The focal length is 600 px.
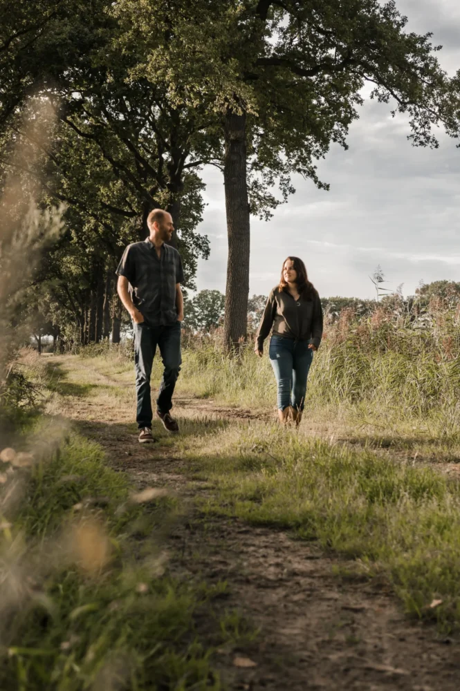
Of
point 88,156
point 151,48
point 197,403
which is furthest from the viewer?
point 88,156

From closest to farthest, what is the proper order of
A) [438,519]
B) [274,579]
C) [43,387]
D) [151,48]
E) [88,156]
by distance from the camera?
[274,579] < [438,519] < [43,387] < [151,48] < [88,156]

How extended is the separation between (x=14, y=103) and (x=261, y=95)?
785 cm

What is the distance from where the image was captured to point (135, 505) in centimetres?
400

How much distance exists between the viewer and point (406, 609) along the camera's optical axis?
281cm

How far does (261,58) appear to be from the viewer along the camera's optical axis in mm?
14812

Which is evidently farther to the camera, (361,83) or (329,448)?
(361,83)

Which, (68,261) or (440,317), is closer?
(440,317)

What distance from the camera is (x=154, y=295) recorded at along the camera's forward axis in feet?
22.9

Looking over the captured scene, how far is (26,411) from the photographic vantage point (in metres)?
5.48

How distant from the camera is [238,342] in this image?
48.5 feet

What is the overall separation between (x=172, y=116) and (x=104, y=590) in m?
20.2

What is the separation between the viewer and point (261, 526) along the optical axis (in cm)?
397

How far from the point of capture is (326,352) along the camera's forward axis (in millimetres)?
9984

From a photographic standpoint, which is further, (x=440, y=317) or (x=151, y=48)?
(x=151, y=48)

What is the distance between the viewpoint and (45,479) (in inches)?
149

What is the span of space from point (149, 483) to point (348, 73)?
1392 centimetres

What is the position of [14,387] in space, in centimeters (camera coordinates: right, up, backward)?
(-197, -39, -548)

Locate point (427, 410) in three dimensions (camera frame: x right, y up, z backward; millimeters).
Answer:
(2616, -867, -7918)

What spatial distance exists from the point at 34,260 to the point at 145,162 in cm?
1845

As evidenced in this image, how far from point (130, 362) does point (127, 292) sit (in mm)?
14097

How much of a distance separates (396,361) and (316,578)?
614cm

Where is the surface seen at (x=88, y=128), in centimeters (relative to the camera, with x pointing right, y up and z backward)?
(-524, 802, -2206)
